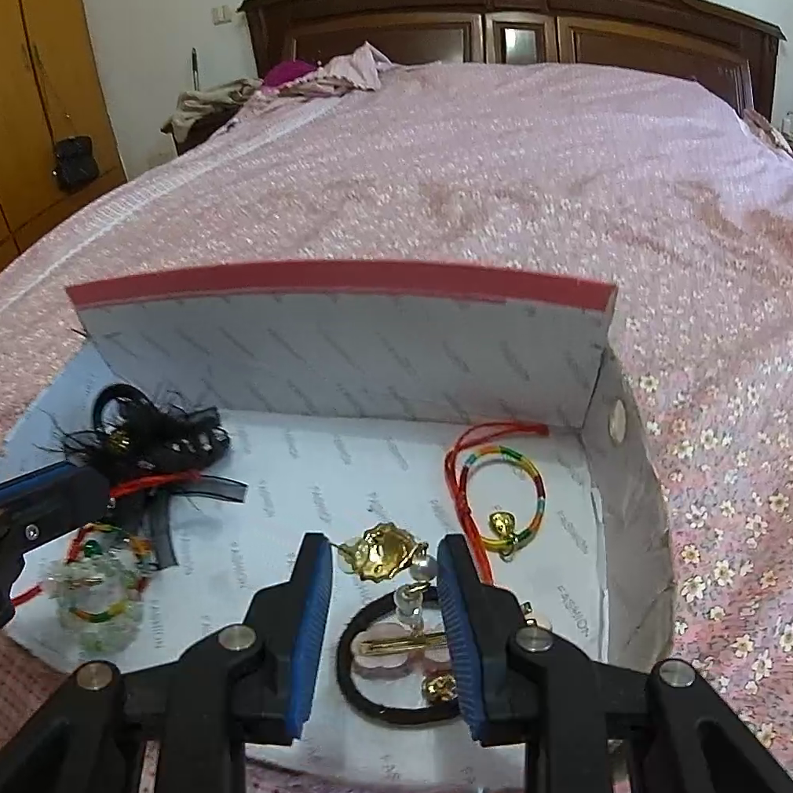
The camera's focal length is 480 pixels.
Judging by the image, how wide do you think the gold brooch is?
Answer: The estimated width of the gold brooch is 2 cm.
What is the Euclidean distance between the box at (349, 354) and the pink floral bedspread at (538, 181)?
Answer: The Euclidean distance from the box to the pink floral bedspread measures 40 cm.
